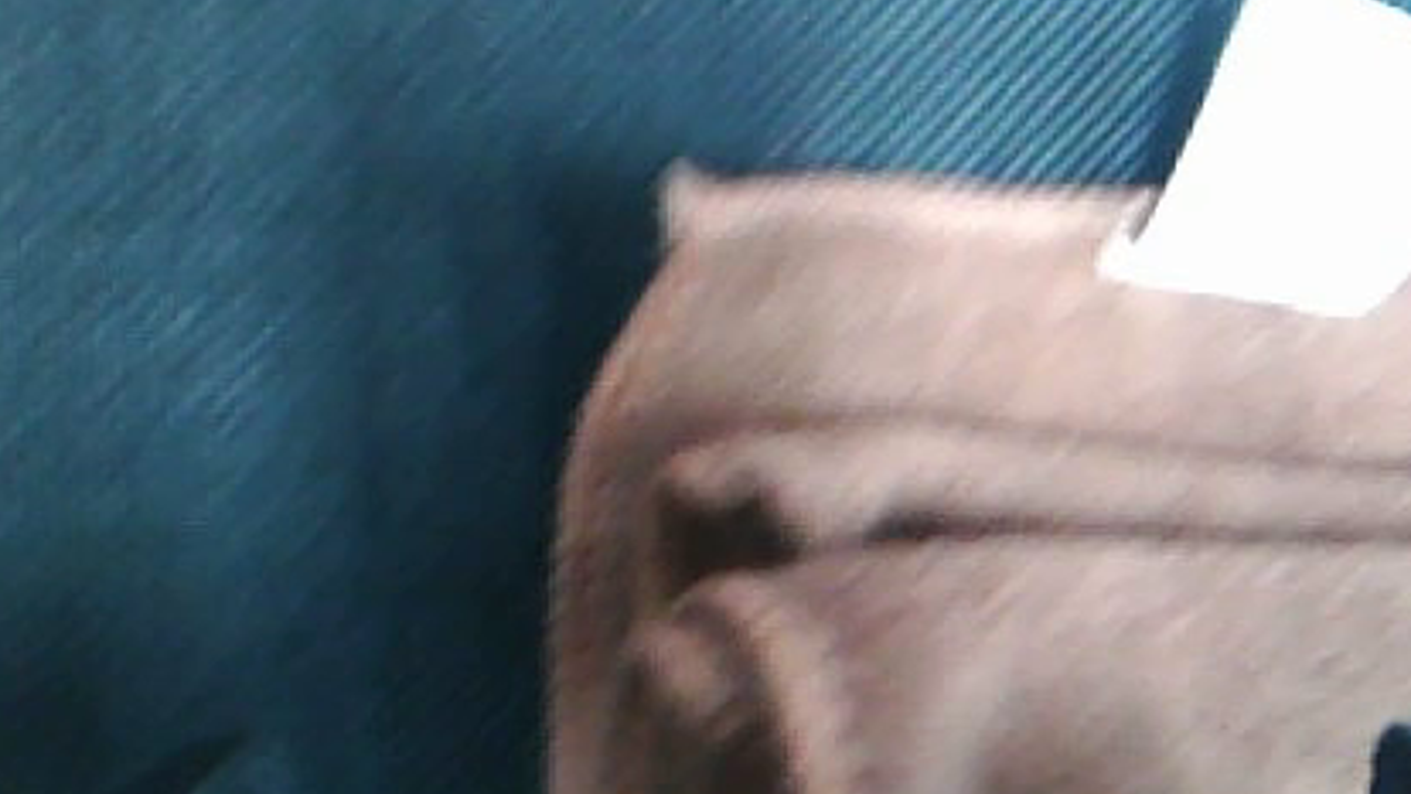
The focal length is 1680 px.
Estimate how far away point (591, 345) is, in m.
0.15
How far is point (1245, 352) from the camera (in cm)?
16.5
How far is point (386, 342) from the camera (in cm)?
14.1
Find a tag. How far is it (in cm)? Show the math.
Position in the image: (1300, 202)
Endpoints: (1245, 299), (1374, 3)
Apparent size = sqrt((1374 - 1245)**2 + (299 - 3)**2) = 323 px
True size ~ 3.1 cm
Depth = focal length * true size / apparent size = 1680 * 3.1 / 323 = 16.1 cm
